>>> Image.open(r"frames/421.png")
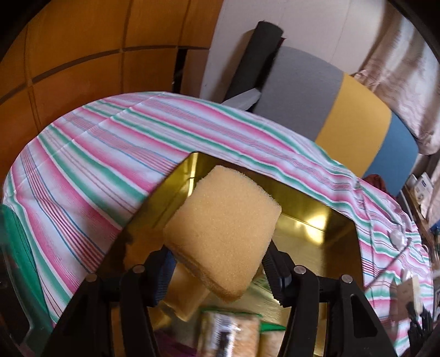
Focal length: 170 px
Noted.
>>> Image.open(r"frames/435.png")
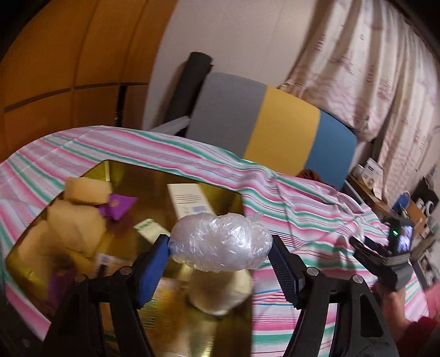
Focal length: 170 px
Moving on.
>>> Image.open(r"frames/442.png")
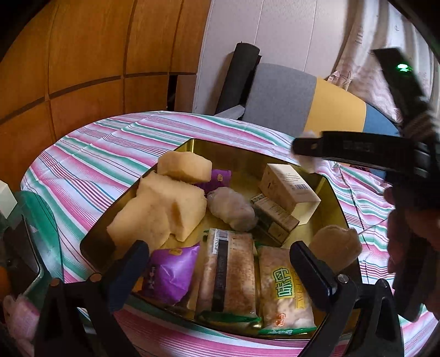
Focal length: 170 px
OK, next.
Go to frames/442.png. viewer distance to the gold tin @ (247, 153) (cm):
30.3
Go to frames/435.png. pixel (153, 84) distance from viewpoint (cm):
109.2
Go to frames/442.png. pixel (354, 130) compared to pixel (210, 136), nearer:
pixel (210, 136)
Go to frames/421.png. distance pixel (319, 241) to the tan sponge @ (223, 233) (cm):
21.7
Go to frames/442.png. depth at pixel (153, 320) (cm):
11.6
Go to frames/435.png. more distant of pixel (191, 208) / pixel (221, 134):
pixel (221, 134)
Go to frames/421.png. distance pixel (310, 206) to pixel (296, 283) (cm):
18.3
